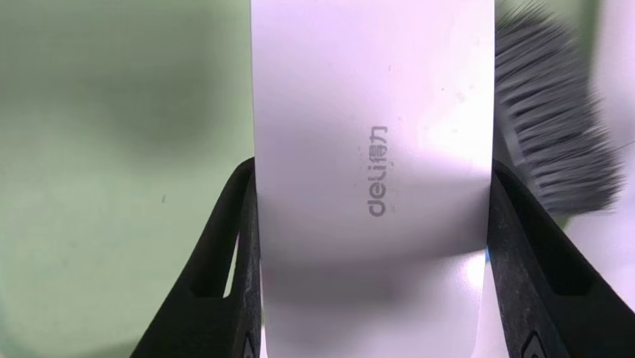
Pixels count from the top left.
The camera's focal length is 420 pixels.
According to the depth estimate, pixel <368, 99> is 10.1 cm from the camera.
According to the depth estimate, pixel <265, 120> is 10.1 cm from the camera.
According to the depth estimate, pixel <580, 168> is 25.6 cm from the camera.
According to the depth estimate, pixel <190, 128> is 22.2 cm from the camera.
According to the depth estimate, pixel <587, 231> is 35.1 cm from the camera.
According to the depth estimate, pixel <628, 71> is 31.6 cm from the camera.
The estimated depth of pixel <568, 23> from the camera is 28.2 cm.
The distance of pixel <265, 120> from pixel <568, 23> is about 27.8 cm.
